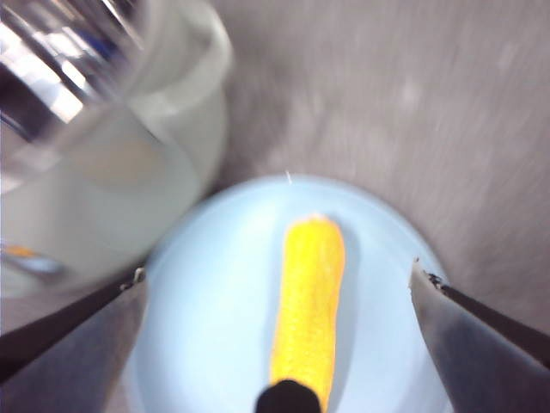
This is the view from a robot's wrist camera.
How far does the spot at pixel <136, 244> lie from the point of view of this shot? 255 mm.
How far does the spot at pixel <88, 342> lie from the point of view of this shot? 95 mm.
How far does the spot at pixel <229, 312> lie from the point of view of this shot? 263 mm.
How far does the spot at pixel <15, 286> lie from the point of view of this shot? 230 mm.
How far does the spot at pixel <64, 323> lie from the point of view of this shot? 90 mm.
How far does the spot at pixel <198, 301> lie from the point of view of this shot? 269 mm.
